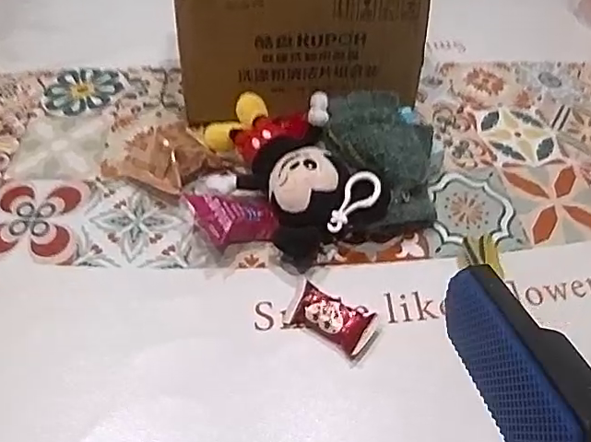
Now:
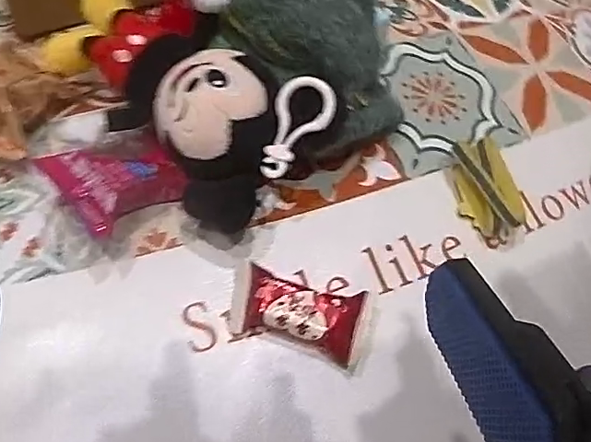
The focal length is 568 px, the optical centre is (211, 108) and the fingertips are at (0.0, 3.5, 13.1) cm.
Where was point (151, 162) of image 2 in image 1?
[259, 210]
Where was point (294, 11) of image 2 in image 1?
[371, 133]
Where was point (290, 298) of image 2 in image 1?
[324, 304]
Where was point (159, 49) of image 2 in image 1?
[279, 143]
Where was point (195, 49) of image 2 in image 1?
[301, 145]
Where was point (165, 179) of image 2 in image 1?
[265, 223]
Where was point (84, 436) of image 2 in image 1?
[167, 368]
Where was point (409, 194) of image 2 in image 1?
[428, 267]
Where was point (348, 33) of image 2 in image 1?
[405, 153]
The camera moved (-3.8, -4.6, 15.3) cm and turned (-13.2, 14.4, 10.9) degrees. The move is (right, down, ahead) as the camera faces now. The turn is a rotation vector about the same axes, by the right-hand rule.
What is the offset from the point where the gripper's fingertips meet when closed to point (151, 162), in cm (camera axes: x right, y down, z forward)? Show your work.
Same point in image 1: (259, 210)
Lens distortion: small
Corrected for the turn = (259, 210) rotated by (13.2, -14.4, -10.9) degrees = (122, 81)
Disparity in y = 81 - 162 = -81 px
Pixels from centre = 81 - 108 = -27 px
Depth = (focal length × move down - pixels from centre × move ahead) / disparity = (568 × (-4.6) - (-27) × 15.3) / (-81) = (-2612.8 - (-413.1)) / (-81) = -2199.7 / (-81) = 27.2 cm
Right of the camera = (x - centre x) × depth / focal length = (151 - 211) × 27.2 / 568 = -2.9 cm
Down from the camera = (y - centre y) × depth / focal length = (162 - 108) × 27.2 / 568 = 2.6 cm
From the fingertips = (right, down, depth) - fingertips = (-2.9, 2.6, 27.2) - (0.0, 3.5, 13.1) = (-2.9, -0.9, 14.1) cm
Would the fingertips close on that exact spot? no
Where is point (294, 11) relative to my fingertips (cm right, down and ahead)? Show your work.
Same point in image 1: (371, 133)
Lens distortion: small
Corrected for the turn = (371, 133) rotated by (13.2, -14.4, -10.9) degrees = (216, -14)
Disparity in x = 216 - 294 = -78 px
Pixels from centre = 216 - 211 = 5 px
Depth = (focal length × move right - pixels from centre × move ahead) / disparity = (568 × (-3.8) - 5 × 15.3) / (-78) = (-2158.4 - 76.5) / (-78) = -2234.9 / (-78) = 28.7 cm
Right of the camera = (x - centre x) × depth / focal length = (294 - 211) × 28.7 / 568 = 4.2 cm
Down from the camera = (y - centre y) × depth / focal length = (11 - 108) × 28.7 / 568 = -4.9 cm
From the fingertips = (right, down, depth) - fingertips = (4.2, -4.9, 28.7) - (0.0, 3.5, 13.1) = (4.2, -8.4, 15.6) cm
Would the fingertips close on that exact spot? no
